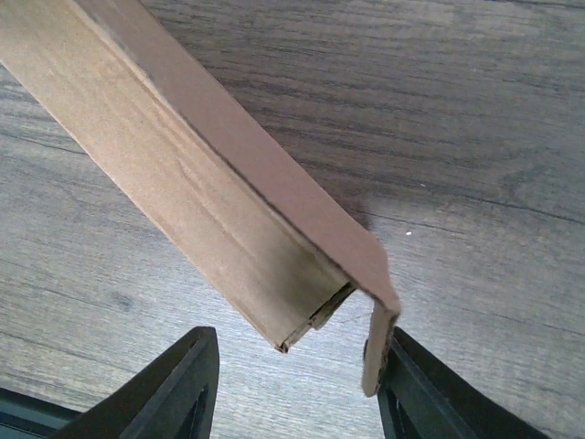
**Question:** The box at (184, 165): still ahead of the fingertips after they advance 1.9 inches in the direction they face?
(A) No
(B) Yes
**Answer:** (A) No

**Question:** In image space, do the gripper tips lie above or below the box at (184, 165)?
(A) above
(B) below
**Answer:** (B) below

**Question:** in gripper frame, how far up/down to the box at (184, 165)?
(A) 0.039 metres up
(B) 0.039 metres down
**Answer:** (A) 0.039 metres up

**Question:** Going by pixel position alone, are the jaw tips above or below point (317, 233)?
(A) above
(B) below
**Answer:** (B) below

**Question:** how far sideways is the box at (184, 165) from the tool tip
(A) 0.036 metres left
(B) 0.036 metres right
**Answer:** (A) 0.036 metres left

